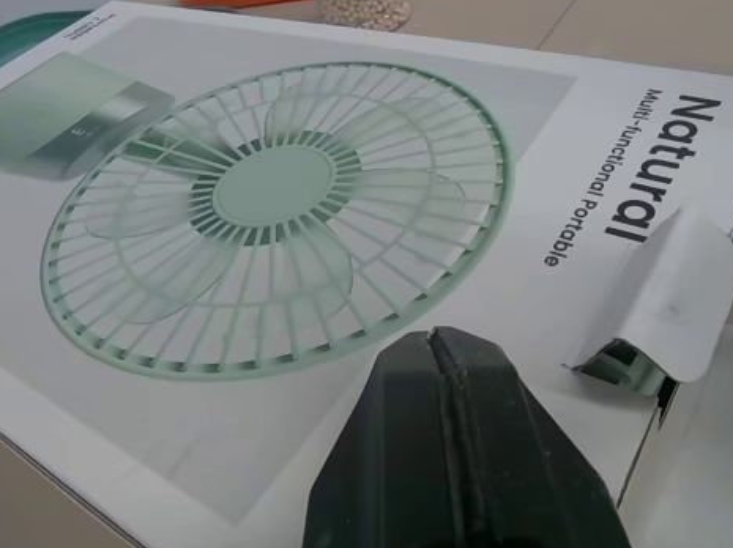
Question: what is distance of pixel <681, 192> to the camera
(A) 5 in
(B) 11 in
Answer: (A) 5 in

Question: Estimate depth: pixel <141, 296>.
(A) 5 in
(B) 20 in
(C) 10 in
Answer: (A) 5 in

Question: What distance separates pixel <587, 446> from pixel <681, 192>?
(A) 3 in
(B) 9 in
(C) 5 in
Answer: (A) 3 in

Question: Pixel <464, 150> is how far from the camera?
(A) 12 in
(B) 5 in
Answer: (B) 5 in

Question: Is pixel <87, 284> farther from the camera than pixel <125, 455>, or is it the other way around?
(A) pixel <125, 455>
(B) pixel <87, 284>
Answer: (B) pixel <87, 284>

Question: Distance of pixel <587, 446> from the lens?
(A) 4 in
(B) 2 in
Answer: (A) 4 in

